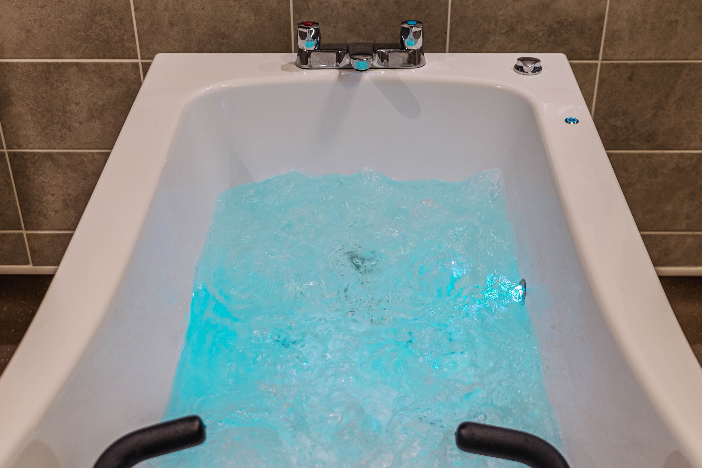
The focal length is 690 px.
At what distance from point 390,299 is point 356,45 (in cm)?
55

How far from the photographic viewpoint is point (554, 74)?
51.8 inches

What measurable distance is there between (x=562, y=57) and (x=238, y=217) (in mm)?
716

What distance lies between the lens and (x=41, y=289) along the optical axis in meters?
1.74

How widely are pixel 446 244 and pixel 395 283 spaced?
0.12 metres

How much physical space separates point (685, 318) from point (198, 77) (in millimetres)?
1260

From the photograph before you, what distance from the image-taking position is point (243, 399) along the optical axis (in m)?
0.92

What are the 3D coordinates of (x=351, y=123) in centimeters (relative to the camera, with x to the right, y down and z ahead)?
(0, -22, 138)

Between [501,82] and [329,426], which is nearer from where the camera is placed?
[329,426]

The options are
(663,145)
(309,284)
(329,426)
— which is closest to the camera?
(329,426)

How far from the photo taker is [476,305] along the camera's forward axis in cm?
107

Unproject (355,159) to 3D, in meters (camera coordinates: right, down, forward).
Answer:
(0.01, -0.15, 1.40)

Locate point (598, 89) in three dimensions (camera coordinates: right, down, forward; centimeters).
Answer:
(54, -32, 151)

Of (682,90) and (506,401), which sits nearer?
(506,401)

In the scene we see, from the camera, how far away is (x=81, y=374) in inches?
28.1

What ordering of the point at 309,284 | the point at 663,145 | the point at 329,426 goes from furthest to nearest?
the point at 663,145 > the point at 309,284 > the point at 329,426

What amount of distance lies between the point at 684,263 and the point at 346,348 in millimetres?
1120

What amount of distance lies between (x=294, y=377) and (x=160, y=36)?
867mm

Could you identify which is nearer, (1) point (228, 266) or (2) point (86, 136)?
(1) point (228, 266)

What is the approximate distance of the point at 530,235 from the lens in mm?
1129

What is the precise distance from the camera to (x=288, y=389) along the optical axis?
0.93 meters

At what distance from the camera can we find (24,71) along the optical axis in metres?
1.49

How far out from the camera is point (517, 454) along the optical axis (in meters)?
0.77
